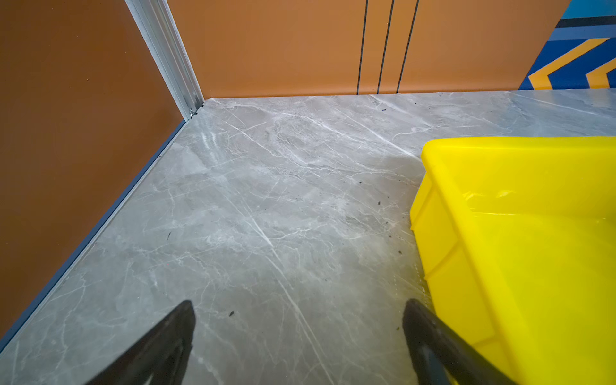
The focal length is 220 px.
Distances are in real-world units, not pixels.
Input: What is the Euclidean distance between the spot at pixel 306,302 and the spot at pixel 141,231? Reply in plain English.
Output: It's about 18.9cm.
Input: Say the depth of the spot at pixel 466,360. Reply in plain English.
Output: Maybe 6.3cm.
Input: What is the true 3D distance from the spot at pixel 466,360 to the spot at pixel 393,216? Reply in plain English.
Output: It's about 15.9cm.
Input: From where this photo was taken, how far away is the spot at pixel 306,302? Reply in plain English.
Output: Somewhere near 17.1cm.
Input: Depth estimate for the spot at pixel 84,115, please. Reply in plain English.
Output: It's 27.5cm away.
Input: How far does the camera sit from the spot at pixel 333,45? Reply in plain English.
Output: That's 37.5cm.
